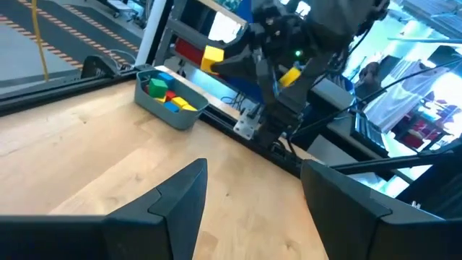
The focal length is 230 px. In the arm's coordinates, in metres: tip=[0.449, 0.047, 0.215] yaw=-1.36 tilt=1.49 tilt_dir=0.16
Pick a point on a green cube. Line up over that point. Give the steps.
Green cube: at (157, 87)
Where the gripper would land: below the picture
Gap right in the picture: about -0.120 m
Gap up in the picture: about 0.390 m
Picture right, in the arm's axes = (cos(yaw), sin(yaw)) = (cos(-1.36), sin(-1.36)) = (0.209, -0.978)
Picture up, in the arm's axes = (-sin(yaw), cos(yaw)) = (0.978, 0.209)
Move = gap right * picture right + gap up * picture up = -0.120 * (0.209, -0.978) + 0.390 * (0.978, 0.209) = (0.356, 0.199) m
Goal = tip + move = (0.449, 0.047) + (0.356, 0.199) = (0.805, 0.246) m
Distance to move = sqrt(0.356^2 + 0.199^2) = 0.408 m
Lined up before the move (within 0.02 m)? 0.408 >= 0.02, so no
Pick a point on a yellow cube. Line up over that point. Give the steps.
Yellow cube: at (178, 101)
Where the gripper would land: below the picture
Gap right in the picture: about -0.072 m
Gap up in the picture: about 0.411 m
Picture right, in the arm's axes = (cos(yaw), sin(yaw)) = (cos(-1.36), sin(-1.36)) = (0.209, -0.978)
Picture up, in the arm's axes = (-sin(yaw), cos(yaw)) = (0.978, 0.209)
Move = gap right * picture right + gap up * picture up = -0.072 * (0.209, -0.978) + 0.411 * (0.978, 0.209) = (0.387, 0.156) m
Goal = tip + move = (0.449, 0.047) + (0.387, 0.156) = (0.836, 0.203) m
Distance to move = sqrt(0.387^2 + 0.156^2) = 0.417 m
Lined up before the move (within 0.02 m)? 0.417 >= 0.02, so no
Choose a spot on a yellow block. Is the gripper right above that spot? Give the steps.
Yellow block: at (214, 53)
Where the gripper would land: below the picture
Gap right in the picture: about -0.044 m
Gap up in the picture: about 0.307 m
Picture right, in the arm's axes = (cos(yaw), sin(yaw)) = (cos(-1.36), sin(-1.36)) = (0.209, -0.978)
Picture up, in the arm's axes = (-sin(yaw), cos(yaw)) = (0.978, 0.209)
Move = gap right * picture right + gap up * picture up = -0.044 * (0.209, -0.978) + 0.307 * (0.978, 0.209) = (0.291, 0.107) m
Goal = tip + move = (0.449, 0.047) + (0.291, 0.107) = (0.740, 0.154) m
Distance to move = sqrt(0.291^2 + 0.107^2) = 0.310 m
Lined up (within 0.02 m)? 0.310 >= 0.02, so no
